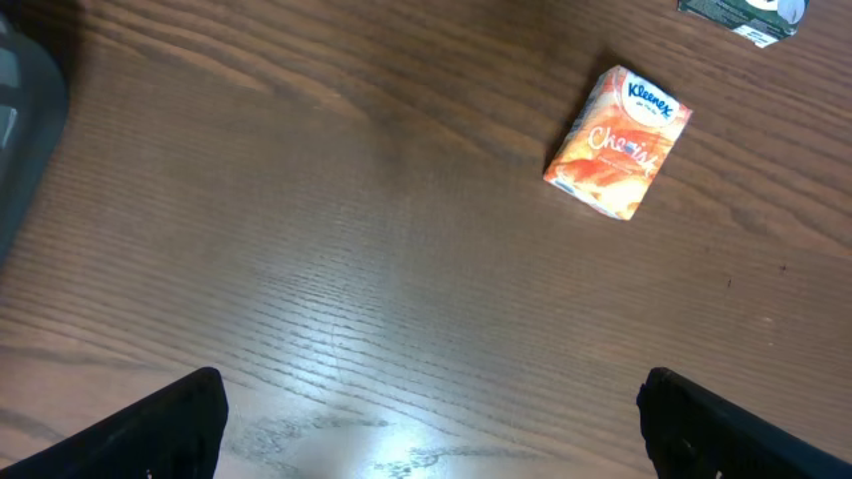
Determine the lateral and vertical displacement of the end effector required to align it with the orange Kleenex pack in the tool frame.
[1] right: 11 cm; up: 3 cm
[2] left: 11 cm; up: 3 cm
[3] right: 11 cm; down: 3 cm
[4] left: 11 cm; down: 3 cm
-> [1]
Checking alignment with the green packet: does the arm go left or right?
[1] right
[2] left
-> [1]
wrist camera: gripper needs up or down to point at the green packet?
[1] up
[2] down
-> [1]
